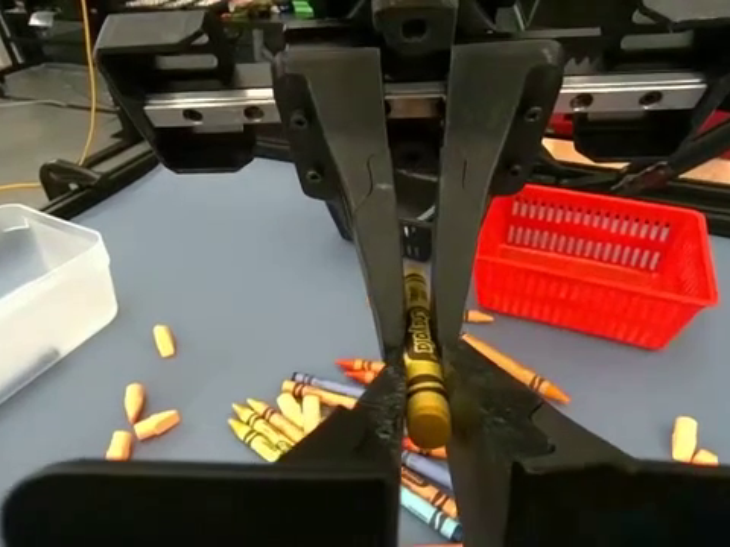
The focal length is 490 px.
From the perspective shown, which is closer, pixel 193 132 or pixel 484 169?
pixel 484 169

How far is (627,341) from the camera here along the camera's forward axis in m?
0.33

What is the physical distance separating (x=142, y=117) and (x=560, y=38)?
0.13 metres

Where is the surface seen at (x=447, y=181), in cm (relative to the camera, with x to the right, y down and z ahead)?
(2.1, -2.4, 12.7)

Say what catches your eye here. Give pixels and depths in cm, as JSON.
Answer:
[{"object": "yellow crayon", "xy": [422, 386], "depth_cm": 9.3}]

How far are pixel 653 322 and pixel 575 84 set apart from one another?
0.22 metres

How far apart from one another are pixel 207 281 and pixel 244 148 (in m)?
0.24

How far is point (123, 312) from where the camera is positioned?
381mm

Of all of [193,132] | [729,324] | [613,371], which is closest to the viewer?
[193,132]

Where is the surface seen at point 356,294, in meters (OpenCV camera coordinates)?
(-0.007, 0.016, 0.389)

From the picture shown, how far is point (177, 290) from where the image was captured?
0.40 meters

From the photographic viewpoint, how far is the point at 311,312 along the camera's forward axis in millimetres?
374

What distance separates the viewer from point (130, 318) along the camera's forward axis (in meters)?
0.38

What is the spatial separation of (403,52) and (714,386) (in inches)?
11.57

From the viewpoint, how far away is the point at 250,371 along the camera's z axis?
12.97 inches

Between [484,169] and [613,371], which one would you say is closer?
[484,169]

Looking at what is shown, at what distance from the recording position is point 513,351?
13.24 inches

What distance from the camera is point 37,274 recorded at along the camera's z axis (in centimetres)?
41.0
